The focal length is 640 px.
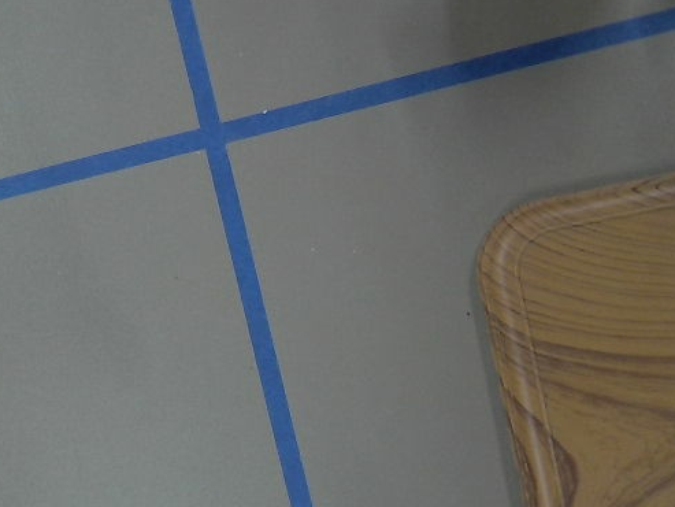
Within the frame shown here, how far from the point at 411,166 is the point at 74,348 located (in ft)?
0.60

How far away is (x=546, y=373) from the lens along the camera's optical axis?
28.6 cm

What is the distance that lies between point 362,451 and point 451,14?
0.688 ft

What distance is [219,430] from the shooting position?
11.88 inches

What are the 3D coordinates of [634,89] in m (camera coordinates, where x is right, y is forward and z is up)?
(0.137, 0.300, 0.076)

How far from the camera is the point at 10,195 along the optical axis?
0.30 m

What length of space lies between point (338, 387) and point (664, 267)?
15.4 centimetres

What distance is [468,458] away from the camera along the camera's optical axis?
11.80 inches

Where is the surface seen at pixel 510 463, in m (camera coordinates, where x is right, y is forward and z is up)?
(0.080, 0.299, -0.098)

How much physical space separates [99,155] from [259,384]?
0.442ft

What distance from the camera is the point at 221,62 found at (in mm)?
302

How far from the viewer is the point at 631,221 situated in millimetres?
285

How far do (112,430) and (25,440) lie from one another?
4.4 centimetres

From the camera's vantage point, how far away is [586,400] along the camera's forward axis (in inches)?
11.23

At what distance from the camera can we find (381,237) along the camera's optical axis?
0.988ft

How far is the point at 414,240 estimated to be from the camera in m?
0.30

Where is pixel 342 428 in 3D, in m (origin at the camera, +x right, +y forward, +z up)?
(0.003, 0.301, -0.083)

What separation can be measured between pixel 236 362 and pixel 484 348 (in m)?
0.12
